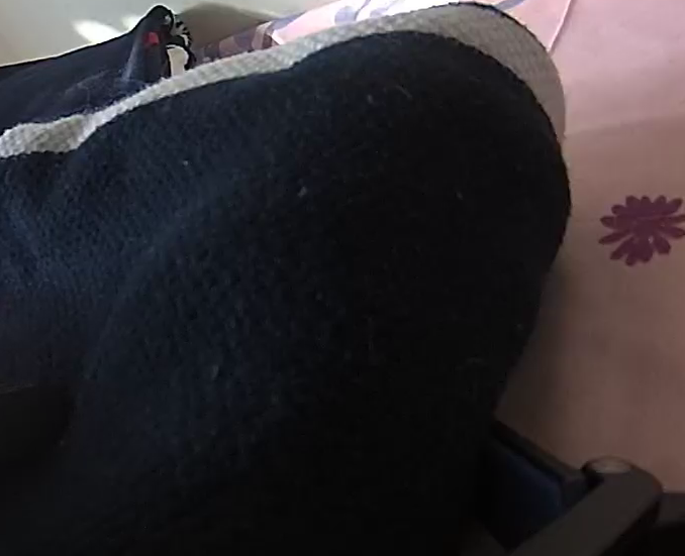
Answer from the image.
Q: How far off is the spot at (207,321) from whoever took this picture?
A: About 10.8cm
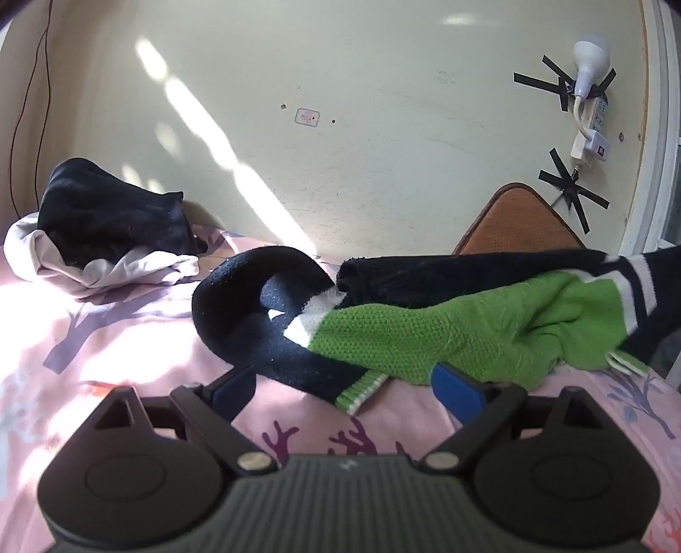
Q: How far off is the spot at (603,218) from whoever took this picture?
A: About 54.4cm
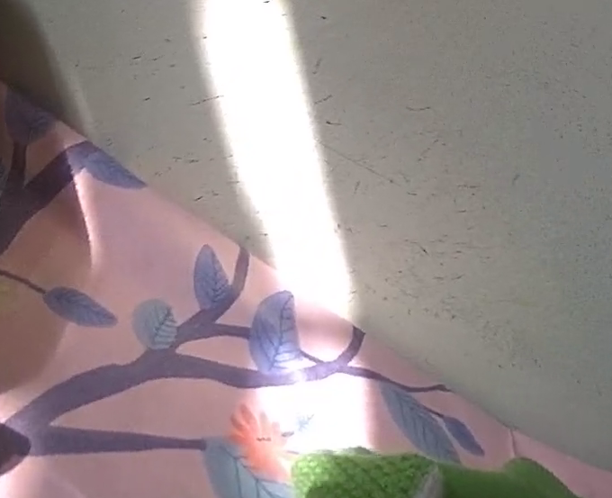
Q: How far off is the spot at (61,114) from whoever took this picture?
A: About 27.3cm
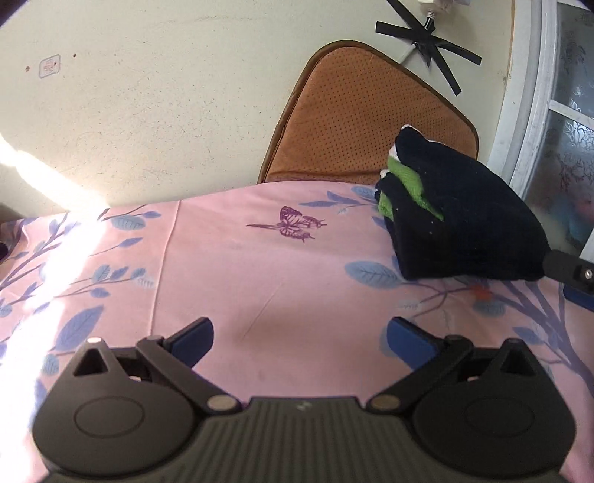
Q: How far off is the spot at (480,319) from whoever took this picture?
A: About 19.7cm
